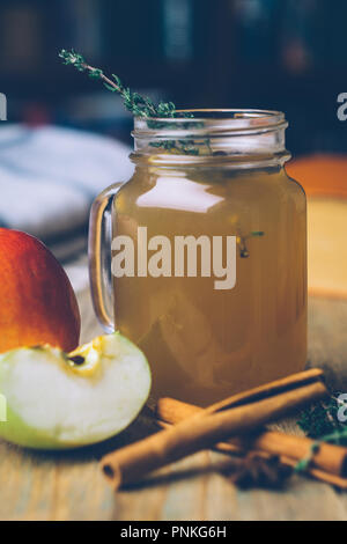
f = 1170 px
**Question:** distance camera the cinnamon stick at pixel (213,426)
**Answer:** Looks like 45.7 centimeters.

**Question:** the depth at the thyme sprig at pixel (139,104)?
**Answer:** It's roughly 51.3 centimeters from the lens.

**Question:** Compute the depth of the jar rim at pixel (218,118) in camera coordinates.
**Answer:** The jar rim at pixel (218,118) sits about 49.4 centimeters away.

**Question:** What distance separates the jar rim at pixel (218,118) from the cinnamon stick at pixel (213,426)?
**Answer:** Approximately 13.1 centimeters.

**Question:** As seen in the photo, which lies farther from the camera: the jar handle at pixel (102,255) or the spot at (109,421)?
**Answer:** The jar handle at pixel (102,255) sits farther back.

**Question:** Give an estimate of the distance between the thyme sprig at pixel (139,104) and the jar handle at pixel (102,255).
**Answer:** Around 8.0 centimeters.

